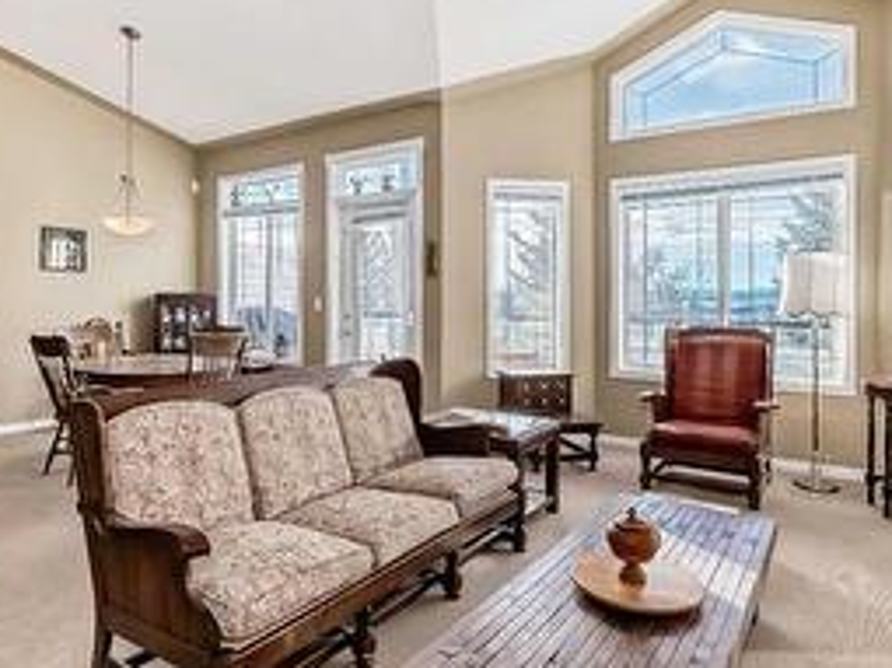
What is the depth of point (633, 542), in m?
1.909
